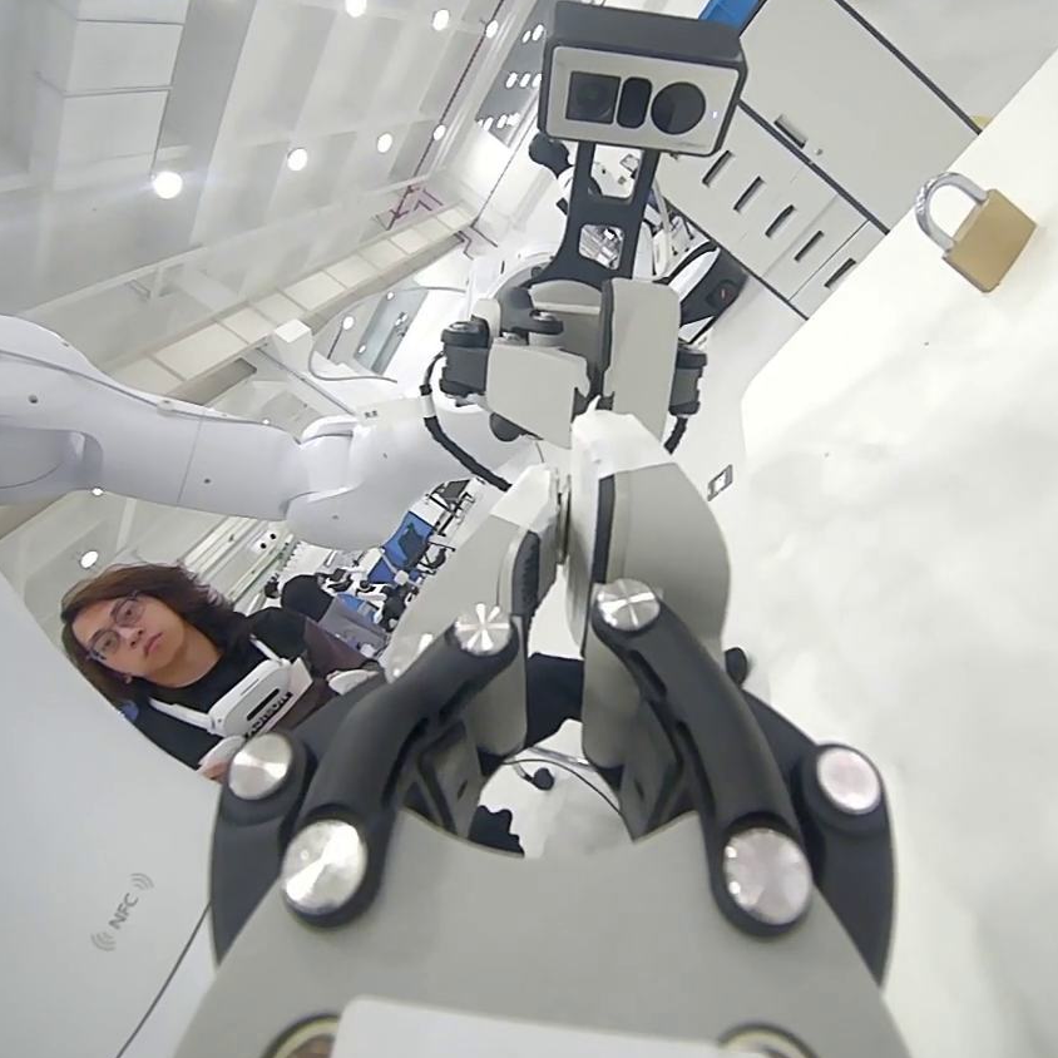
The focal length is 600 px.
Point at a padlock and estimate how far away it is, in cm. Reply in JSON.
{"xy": [994, 231], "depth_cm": 31.5}
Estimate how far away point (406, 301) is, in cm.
547.8
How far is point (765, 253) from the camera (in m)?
2.222
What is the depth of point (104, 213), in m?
3.589
